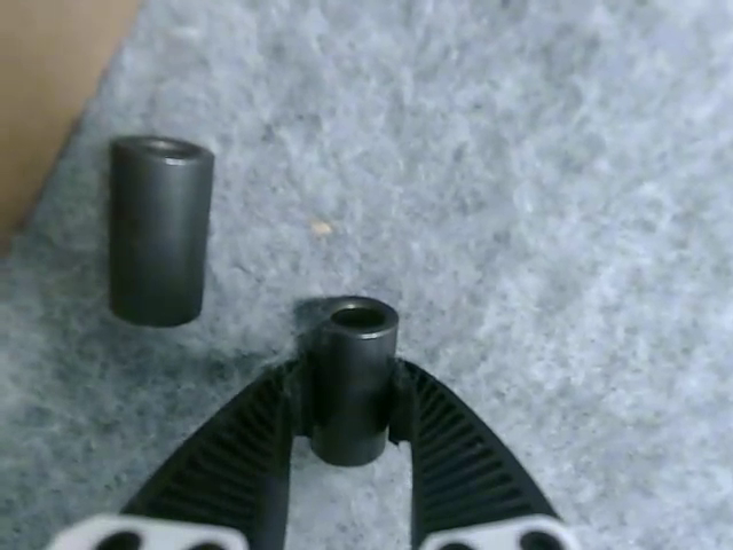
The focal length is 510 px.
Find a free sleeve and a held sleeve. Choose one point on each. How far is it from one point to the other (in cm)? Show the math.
Free sleeve: pixel (162, 229), depth ~ 11.3 cm
Held sleeve: pixel (349, 379), depth ~ 11.5 cm
Offset in the image plane ~ 5.3 cm
Depth offset = 11.5 - 11.3 = 0.2 cm
Distance = sqrt(offset in the image plane**2 + depth offset**2) = sqrt(5.3**2 + 0.2**2) = 5.3 cm
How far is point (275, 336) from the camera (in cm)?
14.1
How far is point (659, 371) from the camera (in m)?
0.143
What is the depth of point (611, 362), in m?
0.143
